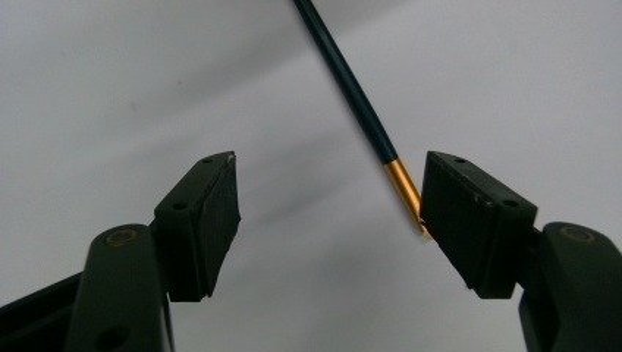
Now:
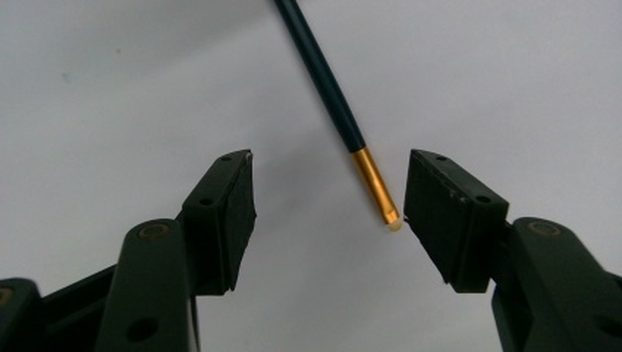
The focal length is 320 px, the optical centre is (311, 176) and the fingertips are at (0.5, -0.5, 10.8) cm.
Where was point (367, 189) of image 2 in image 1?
[402, 201]
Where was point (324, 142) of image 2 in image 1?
[354, 150]
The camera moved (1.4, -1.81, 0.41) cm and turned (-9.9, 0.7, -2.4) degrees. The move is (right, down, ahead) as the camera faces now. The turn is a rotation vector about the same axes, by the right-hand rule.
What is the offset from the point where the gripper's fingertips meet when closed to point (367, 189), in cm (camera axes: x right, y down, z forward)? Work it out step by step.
In image 1: (402, 201)
Lens distortion: small
Corrected for the turn = (402, 201) rotated by (9.9, -0.7, 2.4) degrees = (398, 149)
Shift in y = 149 - 189 = -40 px
Pixels from centre = 149 - 176 = -27 px
Depth = (focal length * move down - pixels from centre * move ahead) / shift = (320 * (-1.81) - (-27) * 0.41) / (-40) = (-579.2 - (-11.07)) / (-40) = -568.13 / (-40) = 14.2 cm
Right of the camera = (x - centre x) * depth / focal length = (367 - 311) * 14.2 / 320 = 2.5 cm
Down from the camera = (y - centre y) * depth / focal length = (189 - 176) * 14.2 / 320 = 0.6 cm
Offset = (right, down, depth) - fingertips = (2.5, 0.6, 14.2) - (0.5, -0.5, 10.8) = (2.0, 1.1, 3.4) cm
Between the fingers? no
